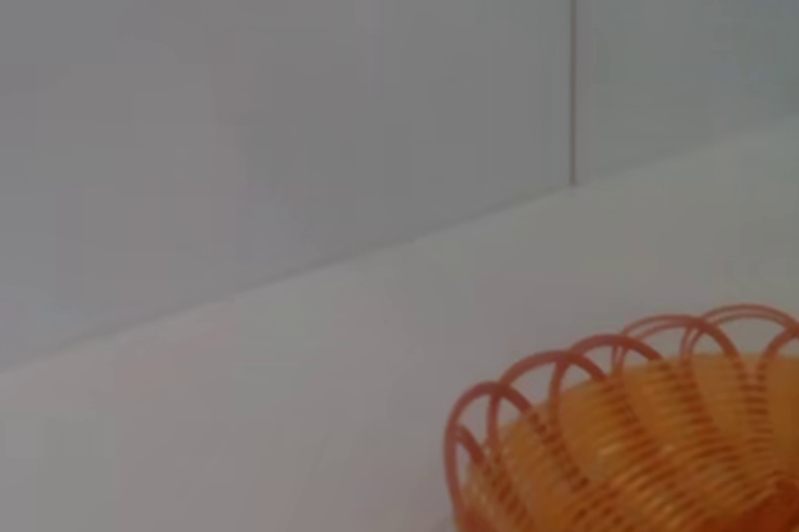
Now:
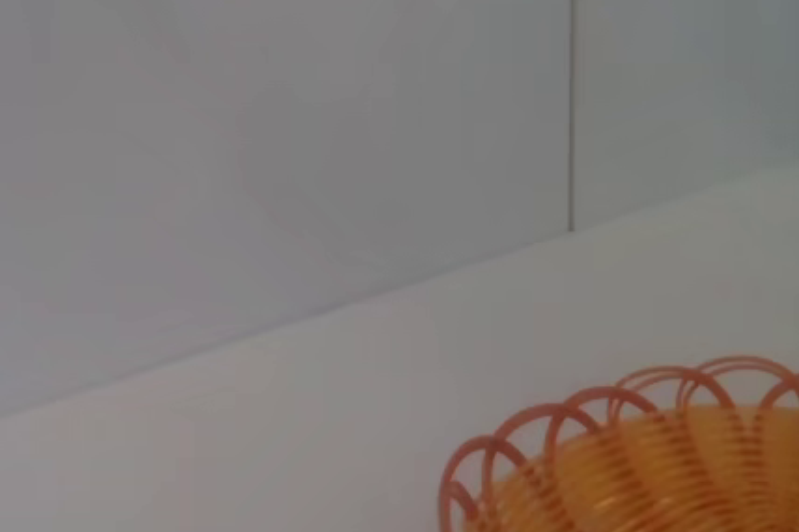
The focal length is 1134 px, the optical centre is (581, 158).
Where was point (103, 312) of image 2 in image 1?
[102, 262]
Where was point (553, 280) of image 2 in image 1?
[554, 234]
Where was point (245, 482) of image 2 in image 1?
[247, 429]
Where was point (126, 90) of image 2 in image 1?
[121, 38]
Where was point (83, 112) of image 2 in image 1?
[78, 60]
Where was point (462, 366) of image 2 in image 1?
[463, 317]
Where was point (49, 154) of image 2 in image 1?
[45, 101]
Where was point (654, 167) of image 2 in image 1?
[655, 122]
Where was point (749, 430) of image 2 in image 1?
[753, 378]
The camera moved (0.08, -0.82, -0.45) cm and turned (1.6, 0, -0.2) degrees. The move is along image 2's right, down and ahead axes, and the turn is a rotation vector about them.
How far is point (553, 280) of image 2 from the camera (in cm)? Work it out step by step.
In image 1: (554, 234)
Lens distortion: small
Corrected for the turn = (554, 234) rotated by (-1.6, 0, 0.2) degrees = (554, 266)
Shift in y = 266 - 280 = -14 px
Pixels from centre = 266 - 158 = 108 px
Depth = (focal length · move down - pixels from centre · move ahead) / shift = (1134 · (-0.82) - 108 · (-0.45)) / (-14) = (-929.88 - (-48.6)) / (-14) = -881.28 / (-14) = 62.9 cm
